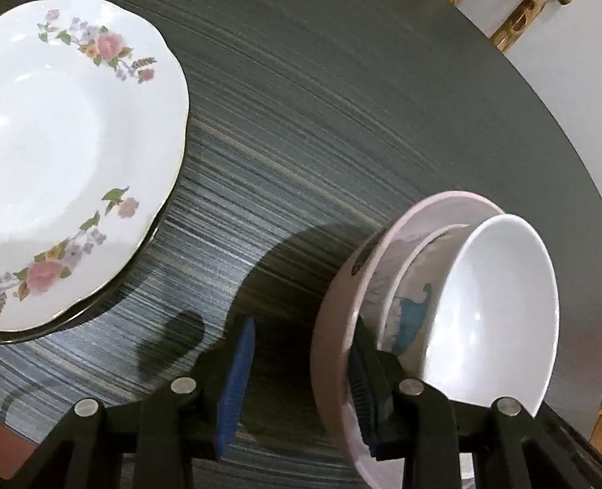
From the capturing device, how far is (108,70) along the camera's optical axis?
13.1 cm

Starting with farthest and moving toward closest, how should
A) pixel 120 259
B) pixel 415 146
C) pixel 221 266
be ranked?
pixel 415 146, pixel 221 266, pixel 120 259

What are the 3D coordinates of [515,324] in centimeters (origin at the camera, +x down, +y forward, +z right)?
(4.7, 15.7, 12.3)

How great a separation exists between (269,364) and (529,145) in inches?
16.39

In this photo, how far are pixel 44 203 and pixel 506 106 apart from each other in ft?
1.545

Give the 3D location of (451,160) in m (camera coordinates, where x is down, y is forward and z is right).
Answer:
(-0.074, 0.264, 0.134)

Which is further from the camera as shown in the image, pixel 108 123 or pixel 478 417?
pixel 108 123

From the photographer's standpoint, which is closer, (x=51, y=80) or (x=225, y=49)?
(x=51, y=80)

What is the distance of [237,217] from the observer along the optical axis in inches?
7.09

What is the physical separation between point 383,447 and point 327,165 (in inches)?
6.84

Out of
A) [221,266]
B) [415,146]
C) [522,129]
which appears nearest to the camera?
[221,266]

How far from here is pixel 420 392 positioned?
76 millimetres

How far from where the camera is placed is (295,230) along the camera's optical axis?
0.635ft

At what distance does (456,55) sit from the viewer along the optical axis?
30.7 cm

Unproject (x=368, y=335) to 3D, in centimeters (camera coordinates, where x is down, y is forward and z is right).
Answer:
(3.1, 11.0, 2.4)

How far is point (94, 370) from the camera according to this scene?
13.6 centimetres

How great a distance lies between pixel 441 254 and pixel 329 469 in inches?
6.51

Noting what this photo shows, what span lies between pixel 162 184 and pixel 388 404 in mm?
114

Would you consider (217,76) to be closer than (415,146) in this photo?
Yes

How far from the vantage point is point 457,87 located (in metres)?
0.292

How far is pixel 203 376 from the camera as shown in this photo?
83 mm

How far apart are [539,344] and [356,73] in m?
0.230

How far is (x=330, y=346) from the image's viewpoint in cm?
11.3
